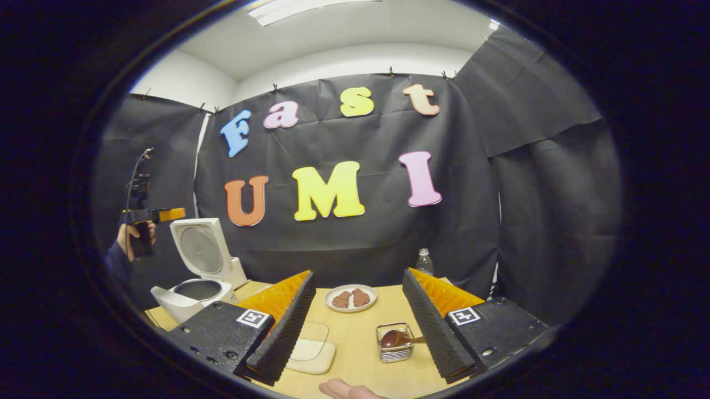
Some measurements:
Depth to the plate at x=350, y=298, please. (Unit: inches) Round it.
23
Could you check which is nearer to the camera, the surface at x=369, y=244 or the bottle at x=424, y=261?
bottle at x=424, y=261
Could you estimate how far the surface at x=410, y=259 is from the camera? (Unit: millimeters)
810
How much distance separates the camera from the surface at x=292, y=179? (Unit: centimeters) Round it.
89
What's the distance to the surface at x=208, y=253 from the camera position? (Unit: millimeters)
404
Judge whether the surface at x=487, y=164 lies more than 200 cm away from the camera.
nope
